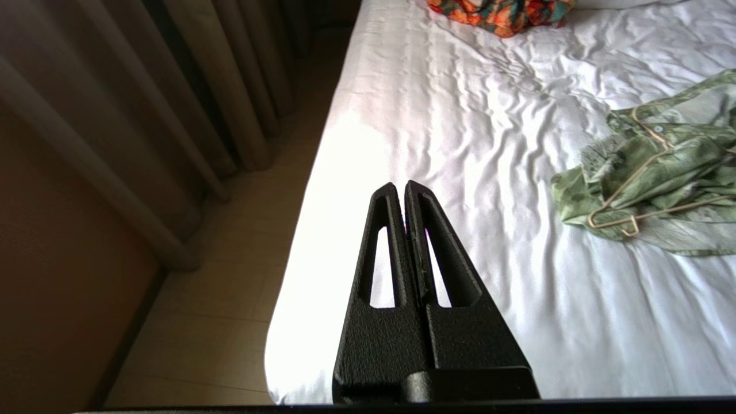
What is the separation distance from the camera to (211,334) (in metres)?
1.133

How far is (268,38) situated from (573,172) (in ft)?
3.978

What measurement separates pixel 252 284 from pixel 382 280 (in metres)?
0.806

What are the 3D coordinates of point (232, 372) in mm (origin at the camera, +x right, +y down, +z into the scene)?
(-388, 463, 1056)

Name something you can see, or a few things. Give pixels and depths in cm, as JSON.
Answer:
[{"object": "shirt", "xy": [662, 173], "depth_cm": 57.9}]

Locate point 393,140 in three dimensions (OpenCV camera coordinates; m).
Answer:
(0.053, -0.145, 0.754)

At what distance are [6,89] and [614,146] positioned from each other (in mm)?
1182

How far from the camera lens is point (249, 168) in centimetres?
152.8

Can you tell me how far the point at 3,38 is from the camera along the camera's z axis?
2.320 ft

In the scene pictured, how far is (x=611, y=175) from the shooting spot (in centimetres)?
60.4

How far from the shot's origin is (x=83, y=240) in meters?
0.969

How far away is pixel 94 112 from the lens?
0.848m

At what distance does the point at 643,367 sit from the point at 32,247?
119.3 cm

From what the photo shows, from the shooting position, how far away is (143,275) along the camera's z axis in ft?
3.744

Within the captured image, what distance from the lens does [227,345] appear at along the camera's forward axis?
1106 millimetres

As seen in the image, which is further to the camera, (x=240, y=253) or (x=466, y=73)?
(x=240, y=253)

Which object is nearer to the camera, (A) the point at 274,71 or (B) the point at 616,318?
(B) the point at 616,318
